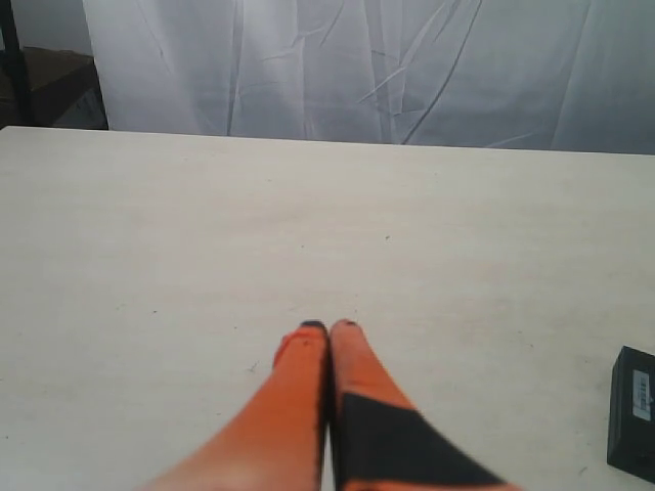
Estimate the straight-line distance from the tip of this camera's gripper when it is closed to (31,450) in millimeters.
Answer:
259

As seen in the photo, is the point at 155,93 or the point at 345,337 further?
the point at 155,93

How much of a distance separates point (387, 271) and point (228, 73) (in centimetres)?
46.6

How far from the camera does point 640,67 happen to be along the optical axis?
2.469 feet

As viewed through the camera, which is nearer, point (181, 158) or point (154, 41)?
point (181, 158)

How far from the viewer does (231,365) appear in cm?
34.8

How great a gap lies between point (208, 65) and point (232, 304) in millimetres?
480

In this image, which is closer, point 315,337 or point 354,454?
point 354,454

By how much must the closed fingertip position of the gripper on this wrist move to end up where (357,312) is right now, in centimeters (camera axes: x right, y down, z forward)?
(2.4, 3.9, 27.8)

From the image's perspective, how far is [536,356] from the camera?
36.8 cm

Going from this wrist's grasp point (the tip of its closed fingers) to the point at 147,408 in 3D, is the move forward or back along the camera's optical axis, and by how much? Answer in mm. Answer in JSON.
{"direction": "forward", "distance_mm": 197}

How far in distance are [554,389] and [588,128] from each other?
596mm

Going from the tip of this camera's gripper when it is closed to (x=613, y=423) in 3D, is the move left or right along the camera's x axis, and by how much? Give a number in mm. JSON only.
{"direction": "right", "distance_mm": 176}

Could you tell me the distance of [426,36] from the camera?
2.449 ft

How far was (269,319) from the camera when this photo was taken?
38.7 centimetres

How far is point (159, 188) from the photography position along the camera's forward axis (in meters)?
0.55

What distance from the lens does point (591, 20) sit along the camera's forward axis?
72.1cm

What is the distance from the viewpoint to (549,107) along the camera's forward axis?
31.25 inches

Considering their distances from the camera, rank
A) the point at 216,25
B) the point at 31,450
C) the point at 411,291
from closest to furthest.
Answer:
the point at 31,450
the point at 411,291
the point at 216,25

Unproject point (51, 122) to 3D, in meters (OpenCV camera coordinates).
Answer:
(-0.448, -0.165, 0.833)

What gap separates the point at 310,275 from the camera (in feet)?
1.43

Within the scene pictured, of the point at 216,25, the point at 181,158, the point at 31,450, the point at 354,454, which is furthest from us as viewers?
the point at 216,25

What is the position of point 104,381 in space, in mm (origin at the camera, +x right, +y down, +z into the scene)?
(-145, 104, 333)

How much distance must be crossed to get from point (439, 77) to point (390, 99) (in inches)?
3.19

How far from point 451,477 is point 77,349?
35.2cm

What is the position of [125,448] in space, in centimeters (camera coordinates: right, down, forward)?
(-11.5, 13.0, 29.3)

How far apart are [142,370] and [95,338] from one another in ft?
0.17
